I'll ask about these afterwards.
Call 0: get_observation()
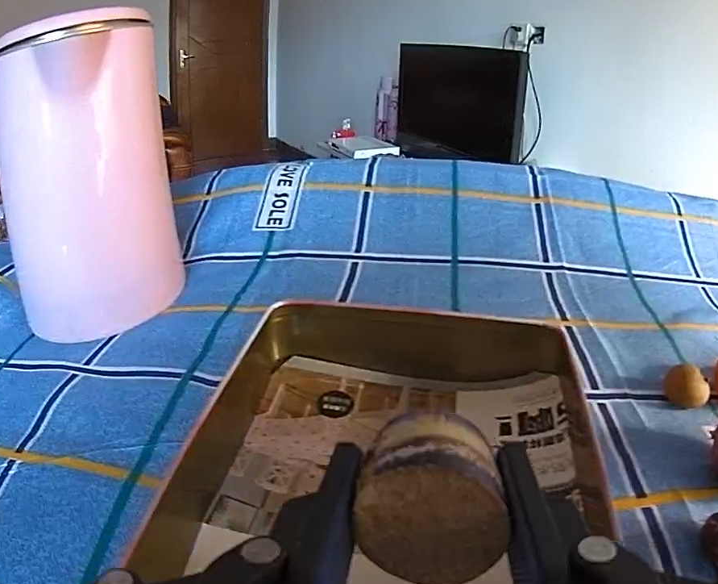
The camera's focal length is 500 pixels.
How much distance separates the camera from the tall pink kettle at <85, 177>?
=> approximately 10.7 inches
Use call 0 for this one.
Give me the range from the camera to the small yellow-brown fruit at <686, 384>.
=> approximately 9.0 inches
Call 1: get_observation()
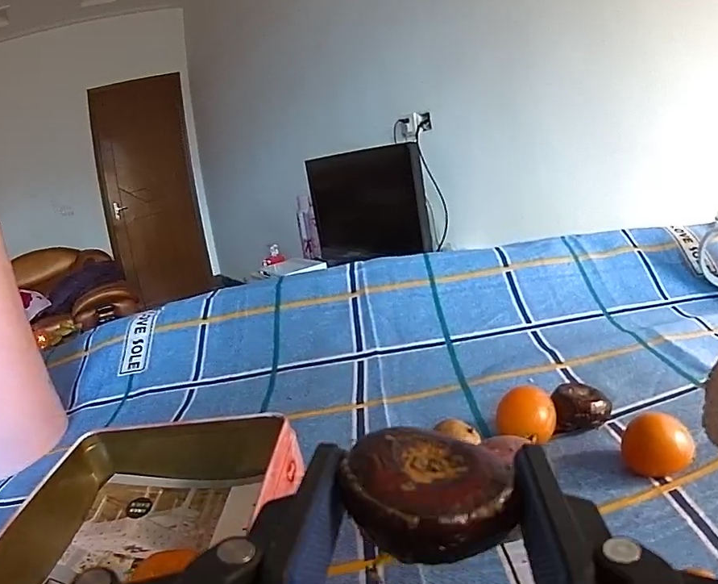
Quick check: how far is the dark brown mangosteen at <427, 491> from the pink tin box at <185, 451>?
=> approximately 9.0 inches
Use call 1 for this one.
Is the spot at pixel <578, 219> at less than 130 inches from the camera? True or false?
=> true
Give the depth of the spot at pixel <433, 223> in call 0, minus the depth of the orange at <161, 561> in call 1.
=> 9.6 inches
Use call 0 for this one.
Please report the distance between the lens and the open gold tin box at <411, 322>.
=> approximately 9.7 inches
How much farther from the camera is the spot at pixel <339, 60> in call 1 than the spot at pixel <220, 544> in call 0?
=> 78.8 inches
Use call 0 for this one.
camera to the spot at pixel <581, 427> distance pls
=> approximately 6.8 inches
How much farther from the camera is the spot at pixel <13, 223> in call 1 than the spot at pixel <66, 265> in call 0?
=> 120.5 inches
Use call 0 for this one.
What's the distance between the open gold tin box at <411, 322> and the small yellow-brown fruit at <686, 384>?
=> approximately 6.3 inches
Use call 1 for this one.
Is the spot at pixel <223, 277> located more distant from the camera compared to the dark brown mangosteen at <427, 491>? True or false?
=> true
